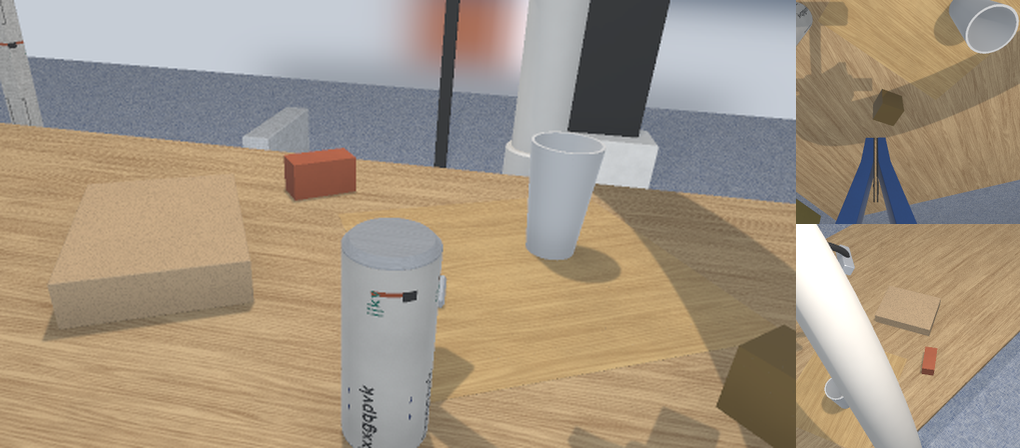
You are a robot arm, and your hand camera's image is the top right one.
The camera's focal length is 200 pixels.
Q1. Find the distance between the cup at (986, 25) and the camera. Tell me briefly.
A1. Close to 33.2 cm.

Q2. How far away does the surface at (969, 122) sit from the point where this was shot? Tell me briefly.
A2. Close to 56.6 cm.

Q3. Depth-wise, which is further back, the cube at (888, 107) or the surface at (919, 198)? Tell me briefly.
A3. The surface at (919, 198) is further away.

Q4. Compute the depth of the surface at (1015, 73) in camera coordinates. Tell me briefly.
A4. It's roughly 47.6 cm from the lens.

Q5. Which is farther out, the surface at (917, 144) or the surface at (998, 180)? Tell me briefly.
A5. The surface at (998, 180).

